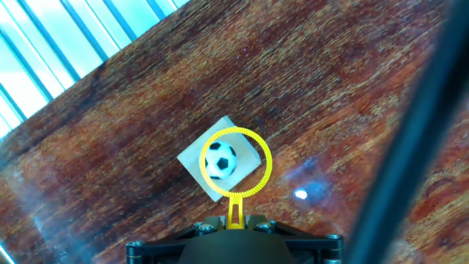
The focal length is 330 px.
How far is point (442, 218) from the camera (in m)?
0.385
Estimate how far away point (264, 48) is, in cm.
37.2
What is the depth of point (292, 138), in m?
0.381
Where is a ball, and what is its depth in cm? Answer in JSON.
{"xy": [220, 158], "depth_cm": 29.1}
